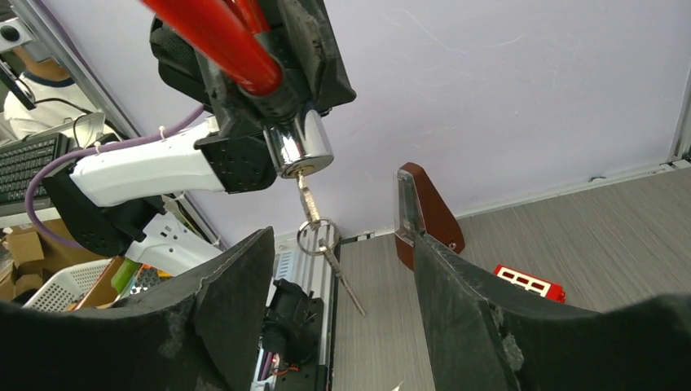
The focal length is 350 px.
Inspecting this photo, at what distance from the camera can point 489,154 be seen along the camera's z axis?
72.0 centimetres

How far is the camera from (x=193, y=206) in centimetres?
81.2

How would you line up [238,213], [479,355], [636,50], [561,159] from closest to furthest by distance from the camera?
[479,355] → [636,50] → [561,159] → [238,213]

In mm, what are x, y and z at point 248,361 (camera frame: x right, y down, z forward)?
(-32, 53, 113)

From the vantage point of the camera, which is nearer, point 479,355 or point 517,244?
point 479,355

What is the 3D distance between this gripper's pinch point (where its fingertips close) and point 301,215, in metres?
0.69

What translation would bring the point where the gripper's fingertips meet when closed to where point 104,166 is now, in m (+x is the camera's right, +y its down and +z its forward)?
(-0.245, -0.048, 0.208)

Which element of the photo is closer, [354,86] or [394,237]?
[354,86]

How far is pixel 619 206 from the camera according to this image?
24.35 inches

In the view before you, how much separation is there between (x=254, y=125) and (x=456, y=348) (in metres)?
0.10

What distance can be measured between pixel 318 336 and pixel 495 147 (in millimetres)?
499

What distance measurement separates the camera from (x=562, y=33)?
577 millimetres

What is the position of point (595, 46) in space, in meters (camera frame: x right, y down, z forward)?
(0.417, -0.252, 0.587)

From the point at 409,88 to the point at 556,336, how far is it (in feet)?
2.09

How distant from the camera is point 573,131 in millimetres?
683

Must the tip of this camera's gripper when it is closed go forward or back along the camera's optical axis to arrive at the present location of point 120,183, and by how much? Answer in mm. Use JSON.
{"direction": "forward", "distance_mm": 217}

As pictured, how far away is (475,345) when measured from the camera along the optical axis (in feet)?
0.25

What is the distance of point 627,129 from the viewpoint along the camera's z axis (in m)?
0.68

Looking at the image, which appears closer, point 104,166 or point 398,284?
point 104,166

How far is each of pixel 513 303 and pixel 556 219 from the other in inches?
26.28

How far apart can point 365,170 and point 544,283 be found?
0.39 m

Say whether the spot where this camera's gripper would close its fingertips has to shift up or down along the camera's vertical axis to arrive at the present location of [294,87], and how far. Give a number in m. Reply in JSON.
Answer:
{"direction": "up", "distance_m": 0.055}

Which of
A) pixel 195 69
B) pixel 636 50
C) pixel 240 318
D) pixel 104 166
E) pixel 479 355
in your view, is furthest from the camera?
pixel 636 50

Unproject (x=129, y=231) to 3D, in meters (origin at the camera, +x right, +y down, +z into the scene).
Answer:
(-0.257, 0.041, 0.413)

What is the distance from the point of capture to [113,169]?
0.36 m

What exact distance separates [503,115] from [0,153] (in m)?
1.01

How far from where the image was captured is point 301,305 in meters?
0.54
